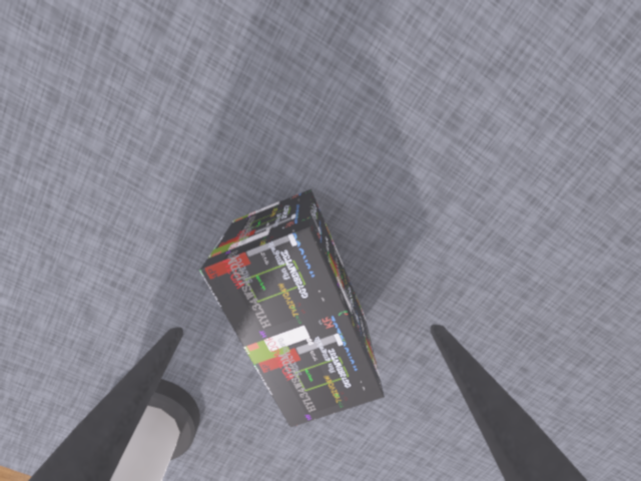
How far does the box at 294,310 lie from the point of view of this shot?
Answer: 21.0 cm
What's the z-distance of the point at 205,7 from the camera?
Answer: 23.8 cm
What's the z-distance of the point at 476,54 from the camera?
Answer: 25.1 cm
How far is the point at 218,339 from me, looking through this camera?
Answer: 32.8 cm
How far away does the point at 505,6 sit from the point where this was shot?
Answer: 24.1 cm
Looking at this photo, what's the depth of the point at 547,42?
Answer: 24.9 cm
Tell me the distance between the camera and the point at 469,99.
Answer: 26.1 cm
